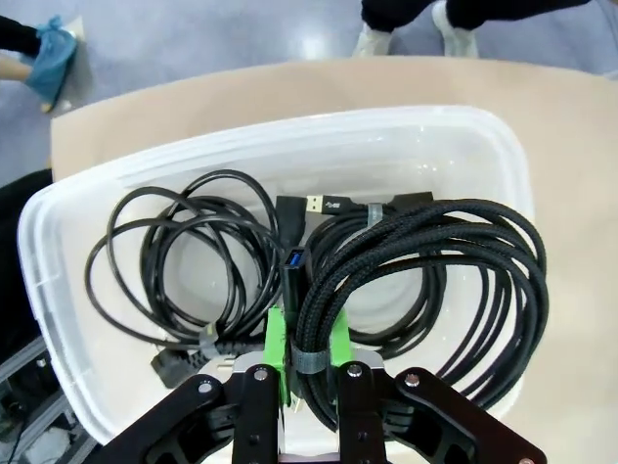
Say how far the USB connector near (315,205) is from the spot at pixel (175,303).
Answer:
Roughly 15.5 cm
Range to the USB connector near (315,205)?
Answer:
Roughly 26.7 cm
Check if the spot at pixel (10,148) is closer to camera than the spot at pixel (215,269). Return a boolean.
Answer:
False
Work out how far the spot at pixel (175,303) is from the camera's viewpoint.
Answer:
Roughly 30.0 cm
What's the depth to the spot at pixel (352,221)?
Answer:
Roughly 26.0 cm
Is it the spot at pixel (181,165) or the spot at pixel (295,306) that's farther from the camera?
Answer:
The spot at pixel (181,165)
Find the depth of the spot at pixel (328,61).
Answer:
Roughly 27.6 cm
